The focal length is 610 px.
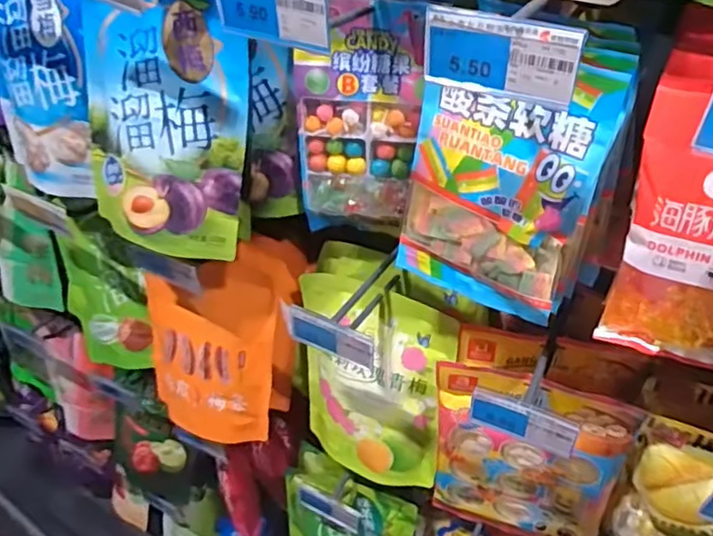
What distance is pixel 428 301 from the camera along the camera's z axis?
2.124 feet

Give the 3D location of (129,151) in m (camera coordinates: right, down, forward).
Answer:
(-0.204, -0.105, 0.555)

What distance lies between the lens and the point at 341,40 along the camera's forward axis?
493 millimetres

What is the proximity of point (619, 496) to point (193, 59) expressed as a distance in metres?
0.586

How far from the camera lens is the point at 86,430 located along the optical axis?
1115 millimetres

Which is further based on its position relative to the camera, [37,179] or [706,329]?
[37,179]

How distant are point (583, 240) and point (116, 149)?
41.4cm

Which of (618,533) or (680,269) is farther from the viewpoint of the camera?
(618,533)

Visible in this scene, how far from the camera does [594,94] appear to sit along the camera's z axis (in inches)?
14.29

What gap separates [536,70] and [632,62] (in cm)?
10.3

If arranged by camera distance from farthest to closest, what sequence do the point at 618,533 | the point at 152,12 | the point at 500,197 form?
1. the point at 618,533
2. the point at 152,12
3. the point at 500,197

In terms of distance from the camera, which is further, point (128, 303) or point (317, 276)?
point (128, 303)

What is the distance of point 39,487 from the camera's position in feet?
4.826

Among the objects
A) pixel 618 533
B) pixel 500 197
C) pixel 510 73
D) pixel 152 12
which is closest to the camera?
pixel 510 73

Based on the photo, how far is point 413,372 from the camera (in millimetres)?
637

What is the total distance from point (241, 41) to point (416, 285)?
30.0cm

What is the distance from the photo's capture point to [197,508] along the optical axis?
1.203 m

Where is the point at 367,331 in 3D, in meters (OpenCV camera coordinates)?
(0.012, 0.067, 0.652)

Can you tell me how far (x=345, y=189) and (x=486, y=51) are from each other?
0.279 meters

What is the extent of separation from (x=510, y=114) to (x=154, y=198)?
32.6 centimetres

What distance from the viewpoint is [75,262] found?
31.27 inches

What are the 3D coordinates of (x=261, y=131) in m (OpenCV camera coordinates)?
(-0.089, -0.128, 0.575)

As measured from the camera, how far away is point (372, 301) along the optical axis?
61.6 cm
